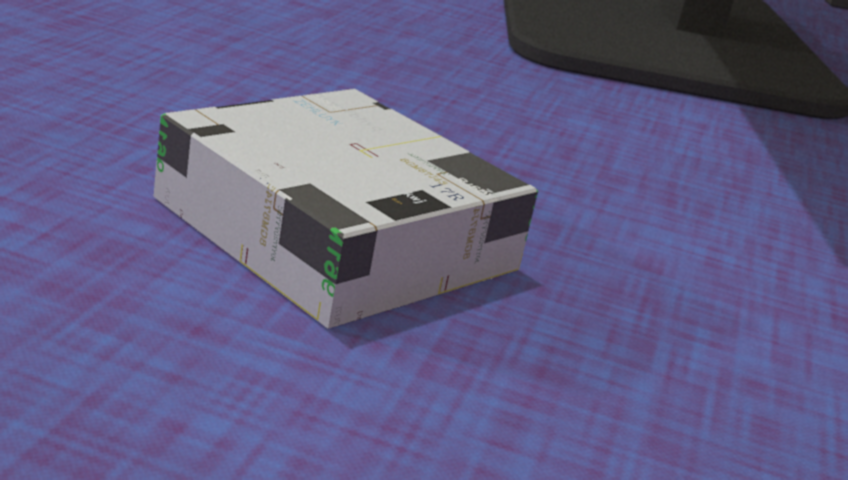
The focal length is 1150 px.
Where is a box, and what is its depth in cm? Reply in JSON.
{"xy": [341, 201], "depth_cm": 29.6}
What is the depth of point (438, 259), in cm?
31.0
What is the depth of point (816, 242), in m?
0.404
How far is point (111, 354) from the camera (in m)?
0.264
